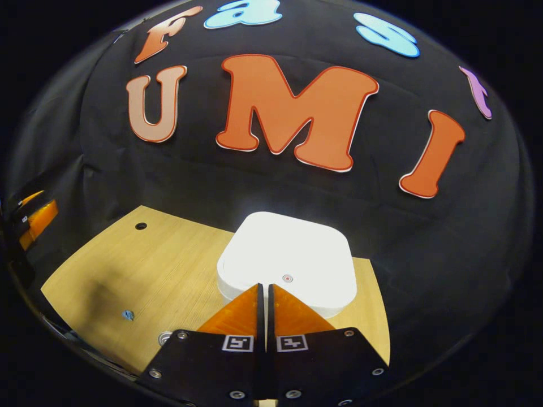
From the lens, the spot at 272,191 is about 51.2 cm away.
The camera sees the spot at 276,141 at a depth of 40.6 cm.
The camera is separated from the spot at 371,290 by 49.1 cm.
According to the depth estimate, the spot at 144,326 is 25.2 cm from the camera.
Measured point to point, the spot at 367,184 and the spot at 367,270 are 39.4 cm apart.
